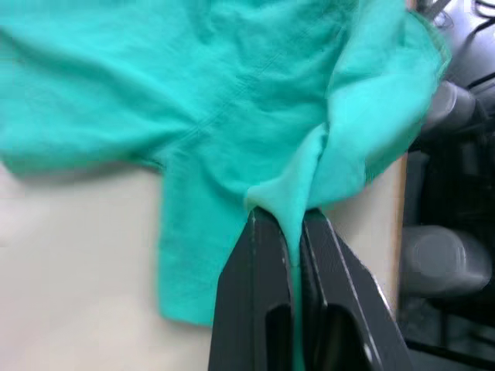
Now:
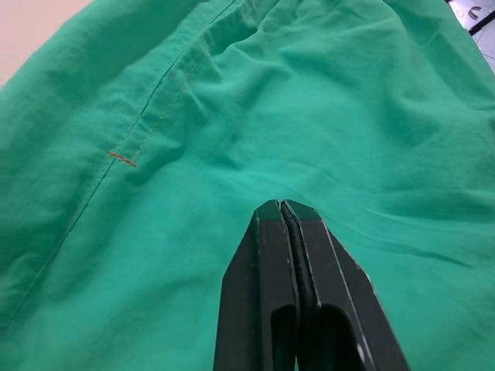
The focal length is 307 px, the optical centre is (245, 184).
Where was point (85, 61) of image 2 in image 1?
out of view
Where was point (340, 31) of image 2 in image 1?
out of view
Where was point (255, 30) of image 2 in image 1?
out of view
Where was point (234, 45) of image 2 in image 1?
out of view
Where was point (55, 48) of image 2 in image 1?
out of view
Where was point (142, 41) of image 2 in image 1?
out of view
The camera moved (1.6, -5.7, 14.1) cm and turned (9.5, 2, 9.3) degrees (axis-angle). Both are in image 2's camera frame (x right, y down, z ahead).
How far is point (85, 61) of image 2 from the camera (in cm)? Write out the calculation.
In image 1: out of view, so can't triangulate
Estimated depth ≈ 11.4 cm
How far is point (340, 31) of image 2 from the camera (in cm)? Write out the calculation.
In image 1: out of view, so can't triangulate
Estimated depth ≈ 16.4 cm
